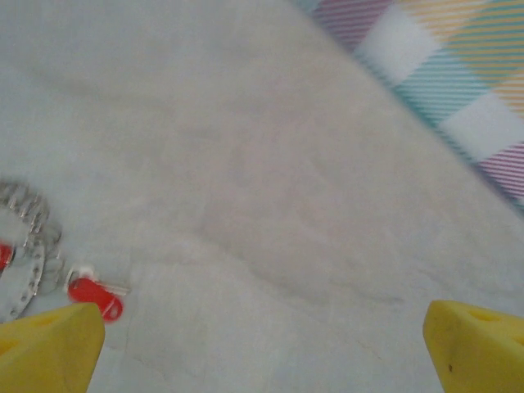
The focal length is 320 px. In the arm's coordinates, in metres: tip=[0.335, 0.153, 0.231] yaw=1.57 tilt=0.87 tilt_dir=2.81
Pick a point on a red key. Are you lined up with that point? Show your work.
Red key: at (84, 291)
Going straight down, the gripper lands at: (176, 317)
Error right in the image ≈ -0.079 m
Error up in the image ≈ 0.022 m
Image right, in the arm's axes = (cos(yaw), sin(yaw)) = (cos(1.57), sin(1.57)) = (0.001, 1.000)
Image up, in the arm's axes = (-sin(yaw), cos(yaw)) = (-1.000, 0.001)
Move = error right * image right + error up * image up = -0.079 * (0.001, 1.000) + 0.022 * (-1.000, 0.001) = (-0.022, -0.079) m
Goal = tip + move = (0.335, 0.153) + (-0.022, -0.079) = (0.313, 0.074) m
Length of the move = sqrt((-0.022)^2 + (-0.079)^2) = 0.082 m
Lined up (within 0.02 m)? 0.082 >= 0.02, so no
